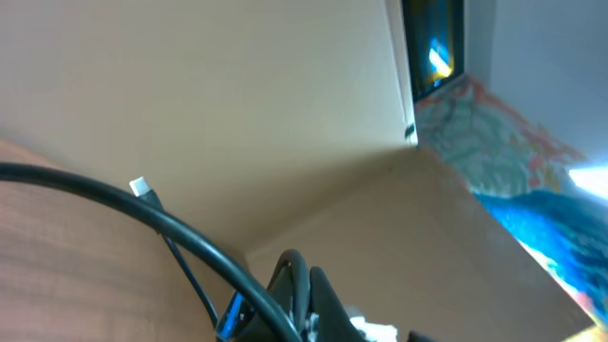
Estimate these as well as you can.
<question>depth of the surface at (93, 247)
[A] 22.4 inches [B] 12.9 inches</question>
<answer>A</answer>
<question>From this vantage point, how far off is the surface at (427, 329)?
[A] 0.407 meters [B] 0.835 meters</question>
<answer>B</answer>
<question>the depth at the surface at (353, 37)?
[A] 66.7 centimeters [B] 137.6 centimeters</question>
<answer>A</answer>
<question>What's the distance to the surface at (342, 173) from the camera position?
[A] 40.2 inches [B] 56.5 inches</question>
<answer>A</answer>
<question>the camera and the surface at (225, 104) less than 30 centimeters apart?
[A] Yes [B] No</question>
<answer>B</answer>
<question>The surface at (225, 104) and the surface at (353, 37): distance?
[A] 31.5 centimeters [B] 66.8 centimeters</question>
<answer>A</answer>
